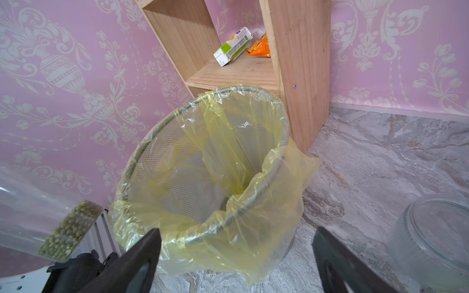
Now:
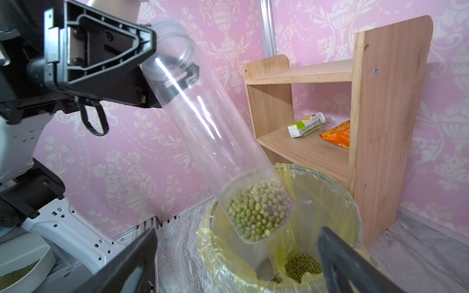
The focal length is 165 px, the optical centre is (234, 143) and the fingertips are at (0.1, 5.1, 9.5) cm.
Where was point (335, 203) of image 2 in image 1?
[265, 111]
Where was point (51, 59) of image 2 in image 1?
out of view
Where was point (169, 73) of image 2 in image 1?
out of view
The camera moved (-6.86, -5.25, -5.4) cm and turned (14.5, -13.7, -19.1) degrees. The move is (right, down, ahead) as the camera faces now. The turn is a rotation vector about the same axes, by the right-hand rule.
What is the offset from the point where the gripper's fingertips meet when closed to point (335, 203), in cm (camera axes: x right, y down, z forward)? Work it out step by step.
In image 1: (265, 111)
Lens distortion: small, but non-square pixels can throw off triangulation
Depth: about 27.9 cm
Right of the camera: about 17.2 cm
Down from the camera: about 9.4 cm
Offset = (right, down, depth) - fingertips = (17.2, 9.4, 27.9) - (0.1, 5.1, 9.5) = (17.1, 4.3, 18.4) cm
If I closed now, would that point be between the fingertips? no
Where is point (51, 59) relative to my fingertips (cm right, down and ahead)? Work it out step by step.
In image 1: out of view, so can't triangulate
Depth: about 12.4 cm
Right of the camera: about -13.9 cm
Down from the camera: about -6.0 cm
Offset = (right, down, depth) - fingertips = (-13.9, -6.0, 12.4) - (0.1, 5.1, 9.5) = (-14.0, -11.1, 2.9) cm
If I closed now, would that point be between the fingertips? no
